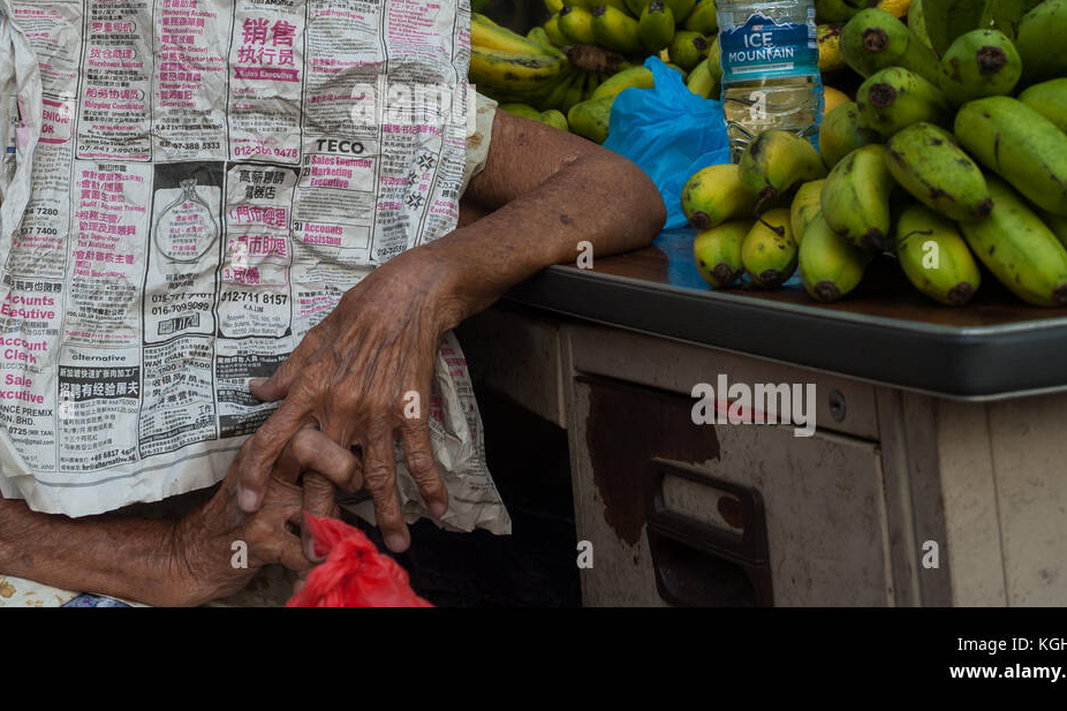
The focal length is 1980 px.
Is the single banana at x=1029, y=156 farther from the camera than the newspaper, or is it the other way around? The newspaper.
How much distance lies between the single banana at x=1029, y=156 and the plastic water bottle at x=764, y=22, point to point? 26.4 cm.
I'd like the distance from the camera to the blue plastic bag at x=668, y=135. 140.9 cm.
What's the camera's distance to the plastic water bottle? 128.0 cm.
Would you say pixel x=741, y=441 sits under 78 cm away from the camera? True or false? False.
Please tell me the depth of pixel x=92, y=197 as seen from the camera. 120.8 cm.
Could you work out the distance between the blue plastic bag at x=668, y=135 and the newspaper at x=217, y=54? 35.9 cm.
